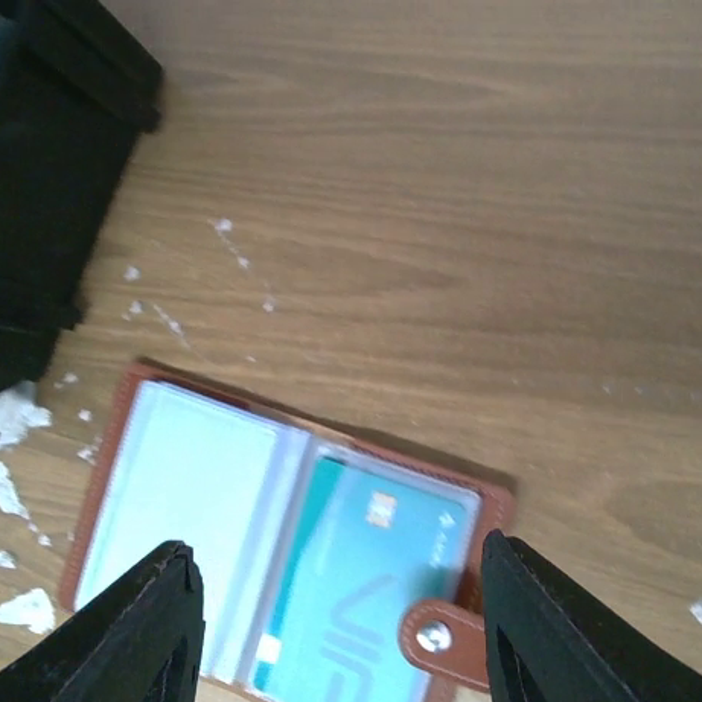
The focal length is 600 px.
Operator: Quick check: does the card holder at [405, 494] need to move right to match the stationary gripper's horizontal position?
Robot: nope
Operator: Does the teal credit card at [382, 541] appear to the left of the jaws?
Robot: nope
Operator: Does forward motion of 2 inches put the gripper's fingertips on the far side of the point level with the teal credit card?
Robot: nope
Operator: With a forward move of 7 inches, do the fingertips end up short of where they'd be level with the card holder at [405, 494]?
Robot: nope
